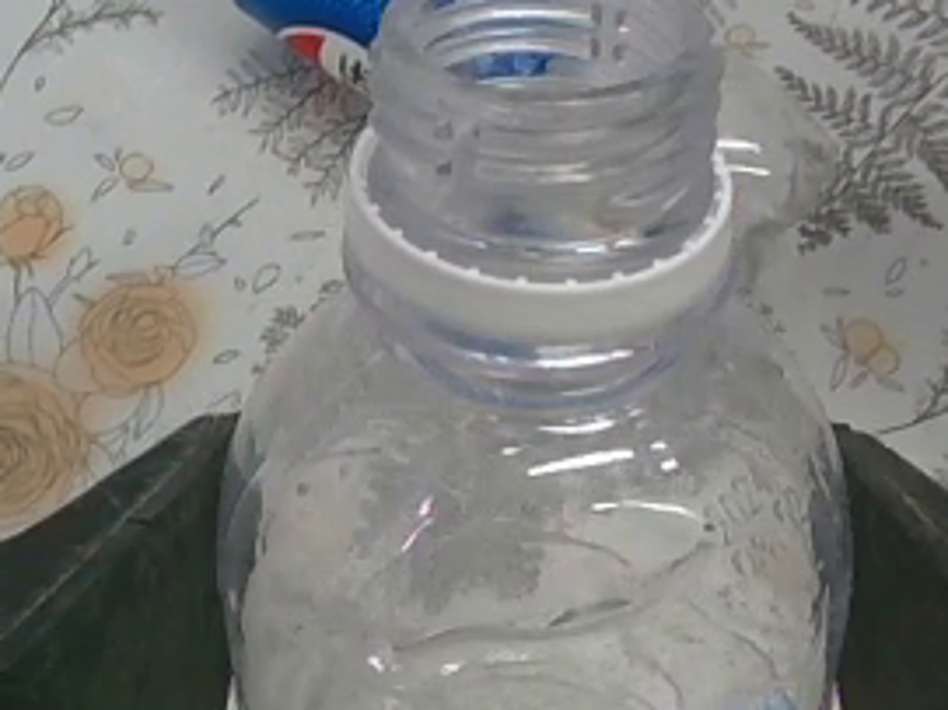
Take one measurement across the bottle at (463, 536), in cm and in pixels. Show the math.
True size ≈ 5.7 cm
Endpoints: (222, 536), (848, 536)
Size in pixels = 848 − 222 = 626 px
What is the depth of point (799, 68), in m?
0.380
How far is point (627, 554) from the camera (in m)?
0.112
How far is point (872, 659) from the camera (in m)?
0.122
